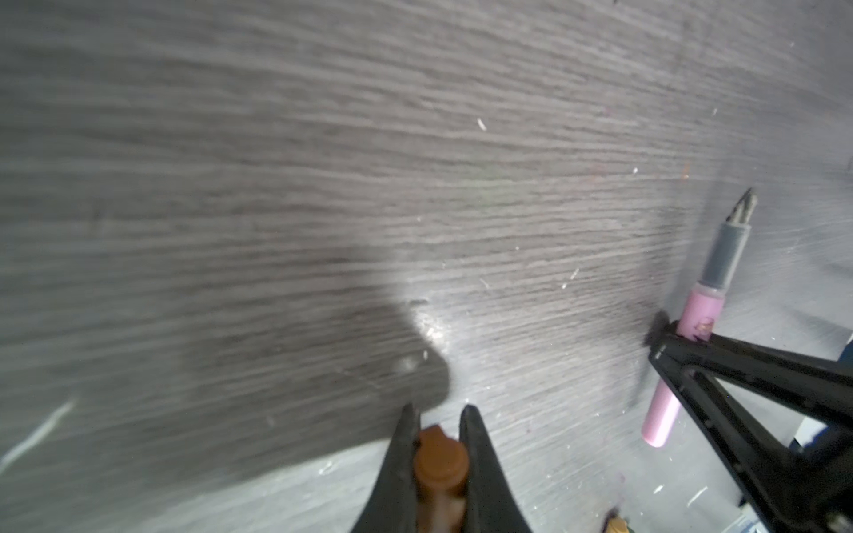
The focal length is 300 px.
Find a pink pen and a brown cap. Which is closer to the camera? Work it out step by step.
Pink pen: pixel (706, 298), depth ≈ 13.0 cm
Brown cap: pixel (442, 454), depth ≈ 7.0 cm
Comparison: 7.0 < 13.0
Answer: brown cap
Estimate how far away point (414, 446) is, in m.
0.075
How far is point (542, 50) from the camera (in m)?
0.076
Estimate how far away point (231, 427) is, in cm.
7.3
